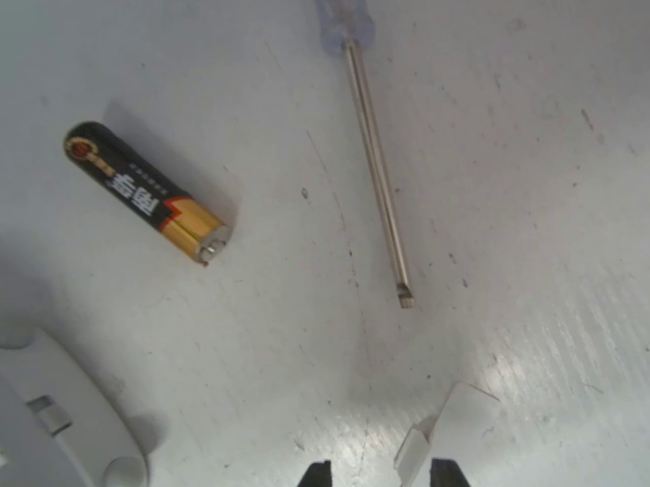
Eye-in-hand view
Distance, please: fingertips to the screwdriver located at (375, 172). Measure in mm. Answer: about 81 mm
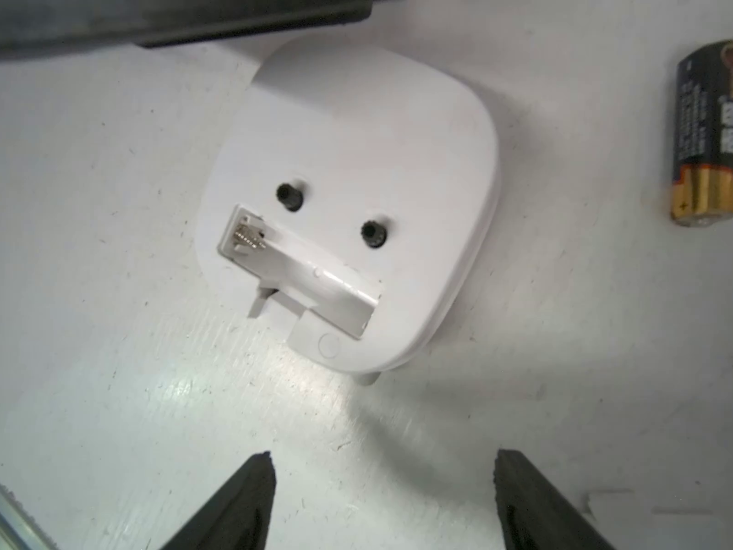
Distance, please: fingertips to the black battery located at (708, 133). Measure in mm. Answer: about 139 mm
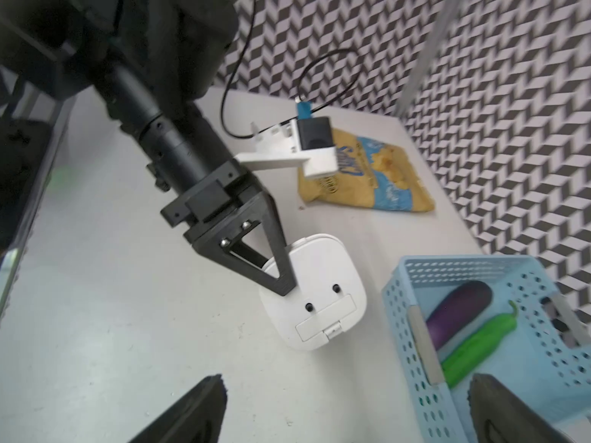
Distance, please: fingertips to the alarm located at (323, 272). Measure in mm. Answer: about 108 mm
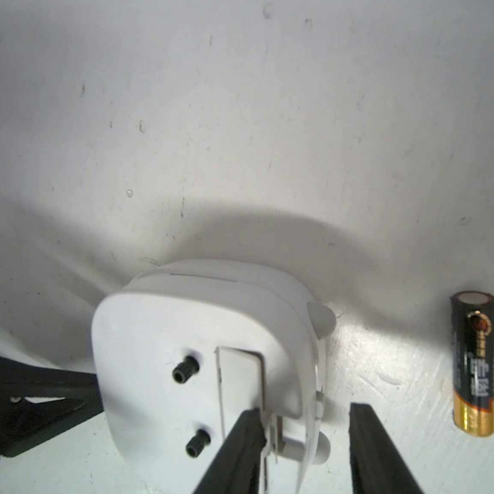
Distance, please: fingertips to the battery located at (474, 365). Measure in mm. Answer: about 67 mm
